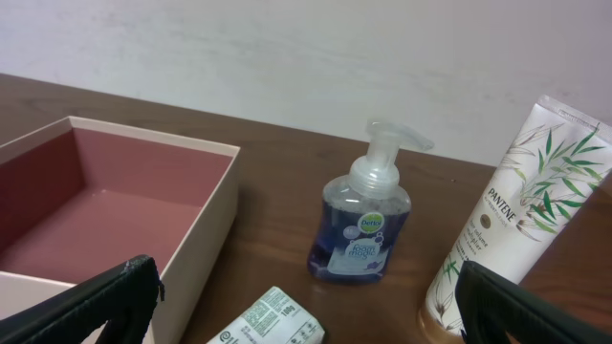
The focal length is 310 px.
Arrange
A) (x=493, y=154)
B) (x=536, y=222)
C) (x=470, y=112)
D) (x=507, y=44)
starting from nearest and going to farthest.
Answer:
(x=536, y=222)
(x=507, y=44)
(x=470, y=112)
(x=493, y=154)

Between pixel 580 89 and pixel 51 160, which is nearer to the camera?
pixel 51 160

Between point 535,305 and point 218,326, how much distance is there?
0.242 metres

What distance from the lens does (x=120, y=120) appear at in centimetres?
53.1

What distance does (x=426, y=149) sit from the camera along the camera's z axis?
587mm

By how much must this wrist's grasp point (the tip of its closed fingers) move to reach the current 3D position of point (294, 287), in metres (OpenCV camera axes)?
(-0.009, 0.077, 0.202)

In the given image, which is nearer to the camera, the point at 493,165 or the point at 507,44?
the point at 507,44

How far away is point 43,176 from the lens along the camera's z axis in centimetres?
30.4

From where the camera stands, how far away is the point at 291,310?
24.2 centimetres

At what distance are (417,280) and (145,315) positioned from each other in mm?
301

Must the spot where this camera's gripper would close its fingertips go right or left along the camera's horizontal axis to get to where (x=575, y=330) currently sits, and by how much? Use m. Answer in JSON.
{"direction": "right", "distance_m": 0.051}

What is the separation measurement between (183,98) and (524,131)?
56.9 cm

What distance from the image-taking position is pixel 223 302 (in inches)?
10.69

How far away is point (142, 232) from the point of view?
0.323 meters

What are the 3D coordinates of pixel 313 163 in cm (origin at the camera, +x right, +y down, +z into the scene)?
(1.6, -1.1, 51.0)

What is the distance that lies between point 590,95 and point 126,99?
0.837 meters

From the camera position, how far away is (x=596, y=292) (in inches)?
14.03

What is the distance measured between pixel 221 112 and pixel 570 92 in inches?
24.51

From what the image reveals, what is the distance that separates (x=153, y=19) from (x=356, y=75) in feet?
1.209

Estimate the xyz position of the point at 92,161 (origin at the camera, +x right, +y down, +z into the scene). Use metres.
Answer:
(-0.240, -0.011, 0.350)

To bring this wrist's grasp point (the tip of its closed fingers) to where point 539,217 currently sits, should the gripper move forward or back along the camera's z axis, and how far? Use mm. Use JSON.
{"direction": "forward", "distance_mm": 88}

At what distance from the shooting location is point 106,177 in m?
0.360

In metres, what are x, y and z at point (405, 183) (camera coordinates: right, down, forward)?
(0.167, 0.022, 0.504)

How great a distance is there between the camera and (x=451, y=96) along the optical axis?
1.787 feet

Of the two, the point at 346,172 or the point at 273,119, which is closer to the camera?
the point at 346,172

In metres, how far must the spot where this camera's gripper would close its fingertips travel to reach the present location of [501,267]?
0.178

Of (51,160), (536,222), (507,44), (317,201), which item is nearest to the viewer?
(536,222)
